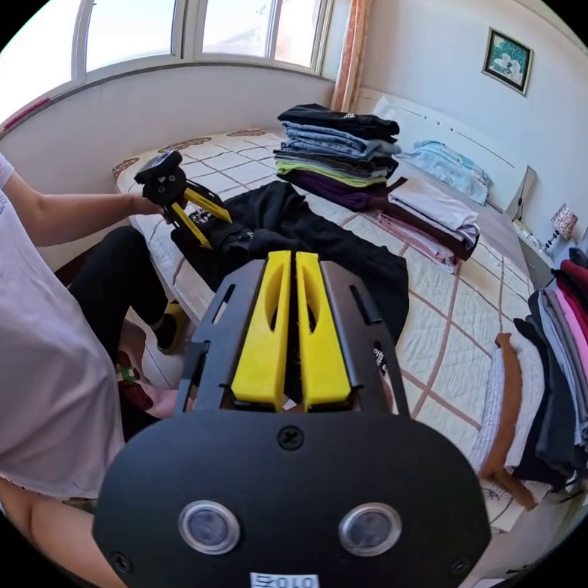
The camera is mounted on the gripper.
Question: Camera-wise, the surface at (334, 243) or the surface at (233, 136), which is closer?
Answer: the surface at (334, 243)

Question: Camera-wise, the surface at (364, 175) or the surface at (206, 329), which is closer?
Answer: the surface at (206, 329)

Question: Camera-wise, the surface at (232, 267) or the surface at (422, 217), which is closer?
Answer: the surface at (232, 267)

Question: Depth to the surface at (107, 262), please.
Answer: 410 millimeters

